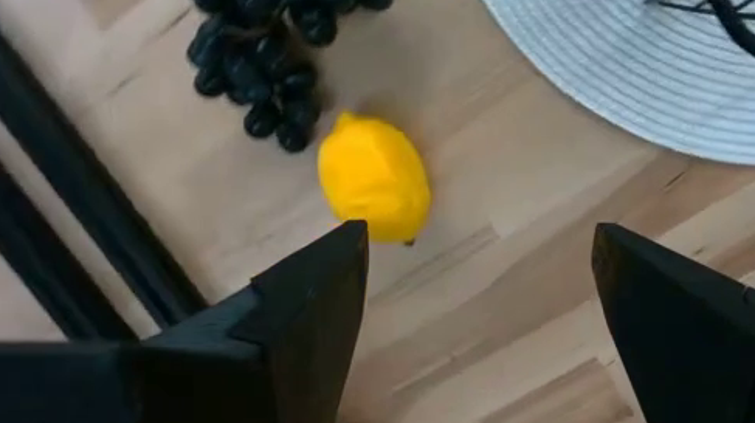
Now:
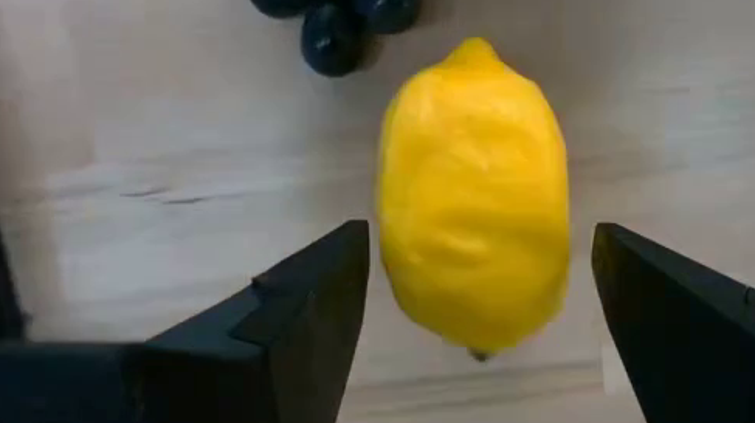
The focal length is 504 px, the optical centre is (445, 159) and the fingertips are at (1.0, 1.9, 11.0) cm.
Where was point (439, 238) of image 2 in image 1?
[352, 203]
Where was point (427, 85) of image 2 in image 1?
[326, 145]
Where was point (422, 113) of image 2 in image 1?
[326, 156]
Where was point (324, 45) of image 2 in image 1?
[289, 141]
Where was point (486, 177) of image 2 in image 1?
[358, 172]
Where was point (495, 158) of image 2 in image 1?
[360, 163]
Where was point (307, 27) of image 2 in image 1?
[279, 137]
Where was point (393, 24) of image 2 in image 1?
[311, 119]
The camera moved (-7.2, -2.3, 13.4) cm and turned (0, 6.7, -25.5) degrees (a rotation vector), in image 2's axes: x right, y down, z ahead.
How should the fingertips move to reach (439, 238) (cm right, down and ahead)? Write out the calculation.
Same point in image 1: (352, 203)
Lens distortion: small
Corrected for the turn = (352, 203) rotated by (0, -6.7, 25.5) degrees = (281, 145)
Disparity in x = 281 − 439 = -158 px
Pixels from centre = 281 − 445 = -164 px
Depth = (focal length × move right − pixels from centre × move ahead) / disparity = (504 × (-7.2) − (-164) × 13.4) / (-158) = (-3628.8 − (-2197.6)) / (-158) = -1431.2 / (-158) = 9.1 cm
Right of the camera = (x − centre x) × depth / focal length = (439 − 445) × 9.1 / 504 = -0.1 cm
Down from the camera = (y − centre y) × depth / focal length = (238 − 159) × 9.1 / 504 = 1.4 cm
From the fingertips = (right, down, depth) − fingertips = (-0.1, 1.4, 9.1) − (1.0, 1.9, 11.0) = (-1.1, -0.5, -1.9) cm
Between the fingers? maybe
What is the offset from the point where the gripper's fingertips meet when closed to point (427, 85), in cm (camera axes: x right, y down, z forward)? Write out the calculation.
Same point in image 1: (326, 145)
Lens distortion: small
Corrected for the turn = (326, 145) rotated by (0, -6.7, 25.5) degrees = (282, 80)
Disparity in x = 282 − 427 = -145 px
Pixels from centre = 282 − 445 = -163 px
Depth = (focal length × move right − pixels from centre × move ahead) / disparity = (504 × (-7.2) − (-163) × 13.4) / (-145) = (-3628.8 − (-2184.2)) / (-145) = -1444.6 / (-145) = 10.0 cm
Right of the camera = (x − centre x) × depth / focal length = (427 − 445) × 10.0 / 504 = -0.4 cm
Down from the camera = (y − centre y) × depth / focal length = (85 − 159) × 10.0 / 504 = -1.5 cm
From the fingertips = (right, down, depth) − fingertips = (-0.4, -1.5, 10.0) − (1.0, 1.9, 11.0) = (-1.4, -3.4, -1.0) cm
Between the fingers? no
